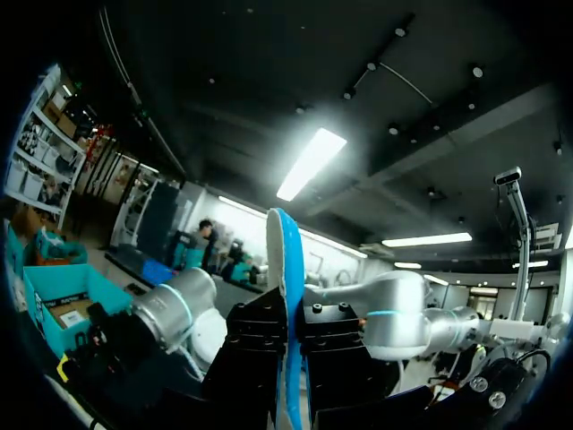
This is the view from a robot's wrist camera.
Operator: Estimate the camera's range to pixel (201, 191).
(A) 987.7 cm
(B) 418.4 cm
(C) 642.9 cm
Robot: B
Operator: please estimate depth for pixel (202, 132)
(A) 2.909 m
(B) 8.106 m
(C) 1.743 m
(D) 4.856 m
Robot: A
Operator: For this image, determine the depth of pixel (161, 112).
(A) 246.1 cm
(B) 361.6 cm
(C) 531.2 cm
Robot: A
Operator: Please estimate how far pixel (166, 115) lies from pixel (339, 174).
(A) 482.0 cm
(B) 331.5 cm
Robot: B
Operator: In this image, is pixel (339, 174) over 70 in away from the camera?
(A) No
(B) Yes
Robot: B
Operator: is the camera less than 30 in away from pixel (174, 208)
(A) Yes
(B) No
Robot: B
